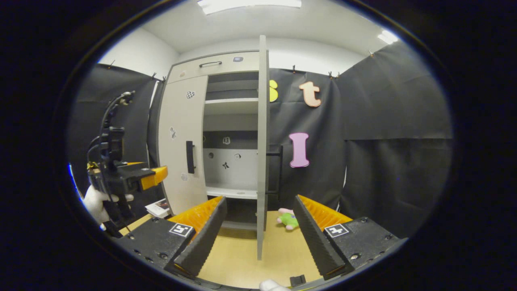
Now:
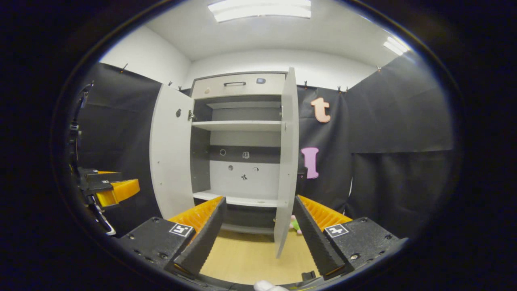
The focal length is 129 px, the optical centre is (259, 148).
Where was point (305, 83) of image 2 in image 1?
[293, 67]
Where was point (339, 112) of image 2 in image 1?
[330, 97]
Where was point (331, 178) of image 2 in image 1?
[322, 167]
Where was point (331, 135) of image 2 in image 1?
[322, 120]
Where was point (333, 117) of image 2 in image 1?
[324, 102]
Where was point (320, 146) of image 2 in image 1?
[310, 132]
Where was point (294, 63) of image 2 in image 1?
[283, 50]
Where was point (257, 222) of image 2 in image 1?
[240, 215]
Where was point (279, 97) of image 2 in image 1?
[257, 73]
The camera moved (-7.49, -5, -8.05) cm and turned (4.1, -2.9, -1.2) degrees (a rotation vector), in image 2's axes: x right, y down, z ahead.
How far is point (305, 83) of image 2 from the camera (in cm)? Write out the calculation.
Same point in image 1: (293, 67)
Lens distortion: too large to triangulate
Depth ≈ 115.1 cm
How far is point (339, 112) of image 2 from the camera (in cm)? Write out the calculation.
Same point in image 1: (330, 97)
Lens distortion: too large to triangulate
Depth ≈ 109.7 cm
